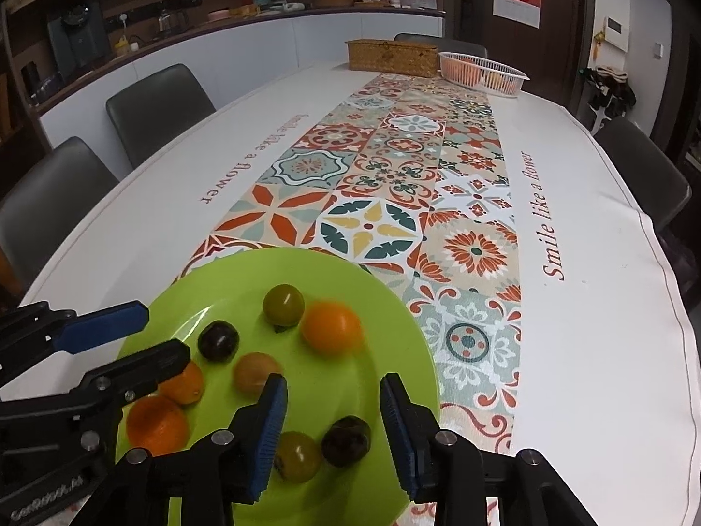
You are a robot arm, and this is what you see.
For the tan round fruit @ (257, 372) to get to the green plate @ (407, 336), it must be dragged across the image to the right.
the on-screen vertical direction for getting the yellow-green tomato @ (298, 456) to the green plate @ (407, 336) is up
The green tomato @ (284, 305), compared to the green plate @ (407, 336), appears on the left side in the image.
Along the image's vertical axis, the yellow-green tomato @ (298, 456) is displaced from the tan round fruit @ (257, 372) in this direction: down.
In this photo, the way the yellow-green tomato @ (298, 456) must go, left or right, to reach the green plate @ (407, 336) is right.
